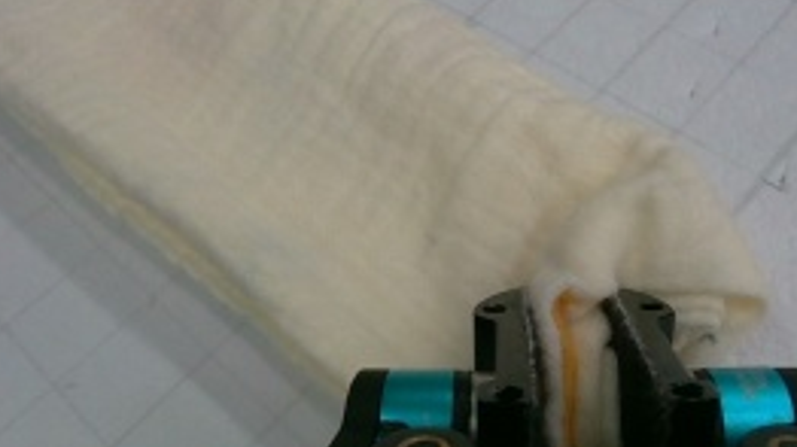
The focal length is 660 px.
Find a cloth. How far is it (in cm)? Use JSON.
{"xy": [336, 153], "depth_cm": 12.3}
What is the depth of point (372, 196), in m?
0.117
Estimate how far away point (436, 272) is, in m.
0.105
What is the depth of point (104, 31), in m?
0.161
